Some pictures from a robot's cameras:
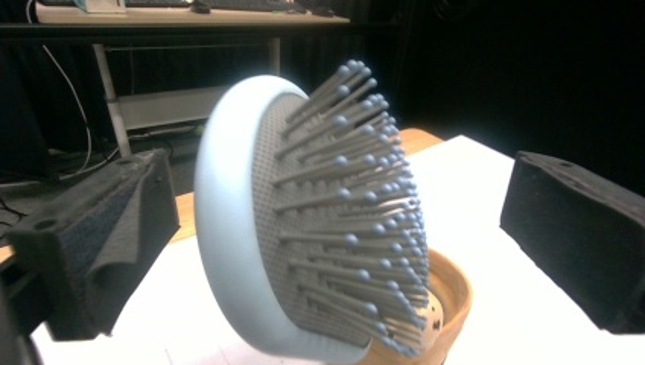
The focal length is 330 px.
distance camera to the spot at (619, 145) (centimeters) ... 94.3
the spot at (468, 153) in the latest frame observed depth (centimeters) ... 52.4
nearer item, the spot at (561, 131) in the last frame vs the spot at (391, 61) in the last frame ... spot at (561, 131) in the last frame
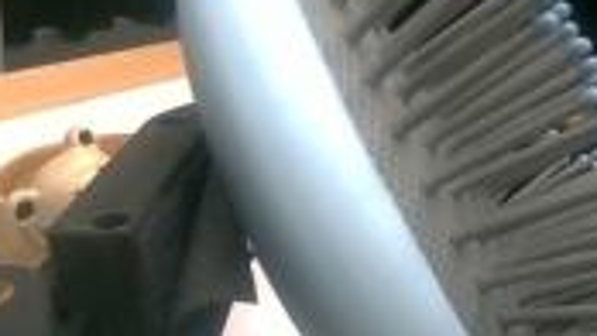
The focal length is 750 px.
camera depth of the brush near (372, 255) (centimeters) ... 7.8
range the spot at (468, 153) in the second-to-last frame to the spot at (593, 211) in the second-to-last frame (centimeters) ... 49.1
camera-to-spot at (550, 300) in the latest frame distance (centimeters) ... 9.6
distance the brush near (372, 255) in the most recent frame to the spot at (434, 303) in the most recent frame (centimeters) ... 0.8
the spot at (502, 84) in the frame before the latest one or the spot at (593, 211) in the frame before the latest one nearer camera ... spot at (593, 211) in the frame before the latest one
